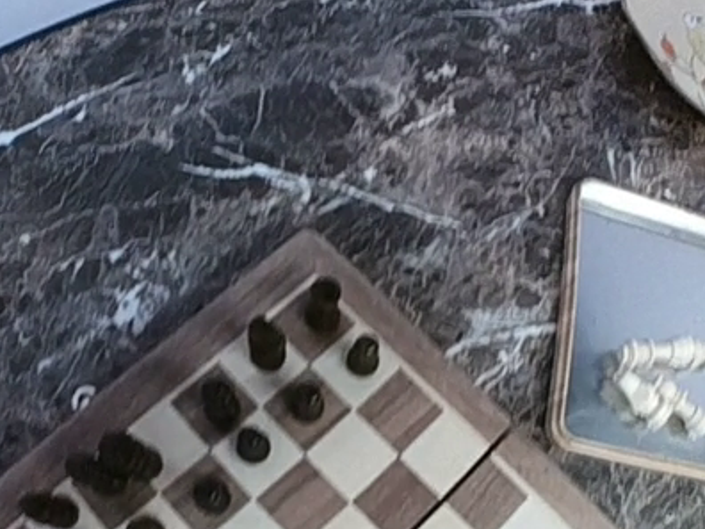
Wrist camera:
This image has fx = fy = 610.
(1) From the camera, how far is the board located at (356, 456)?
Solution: Close to 26.7 cm.
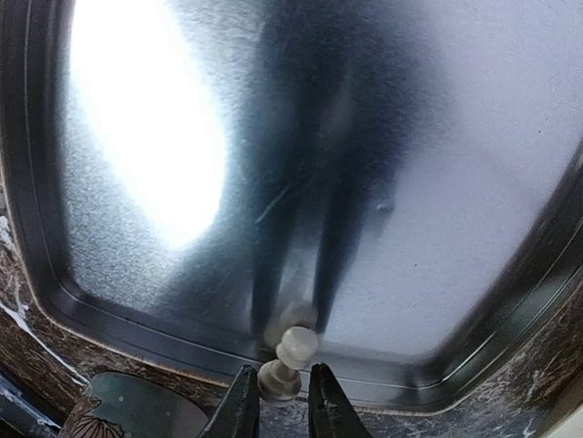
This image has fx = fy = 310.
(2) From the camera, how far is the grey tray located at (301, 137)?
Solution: Close to 6.6 cm.
